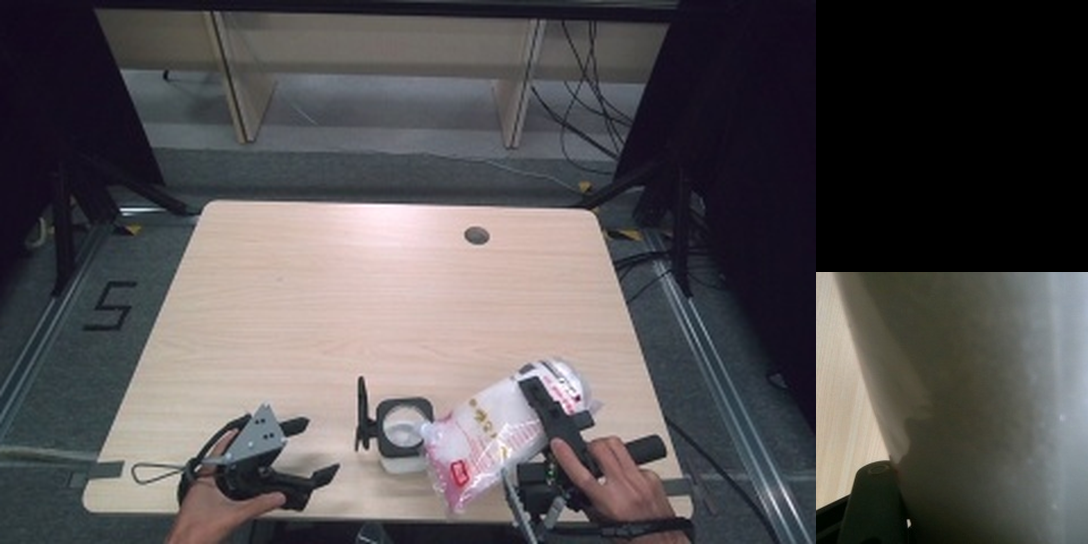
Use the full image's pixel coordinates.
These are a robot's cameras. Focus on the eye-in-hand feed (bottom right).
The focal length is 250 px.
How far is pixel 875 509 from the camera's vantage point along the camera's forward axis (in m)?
0.063

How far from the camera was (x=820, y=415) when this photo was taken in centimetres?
21.3

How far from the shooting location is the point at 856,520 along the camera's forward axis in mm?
59

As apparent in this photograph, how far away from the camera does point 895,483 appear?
74mm

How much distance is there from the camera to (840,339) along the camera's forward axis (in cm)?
21.0

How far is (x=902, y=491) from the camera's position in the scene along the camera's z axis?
71 millimetres

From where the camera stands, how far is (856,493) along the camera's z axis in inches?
2.71

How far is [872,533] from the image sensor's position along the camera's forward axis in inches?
2.18
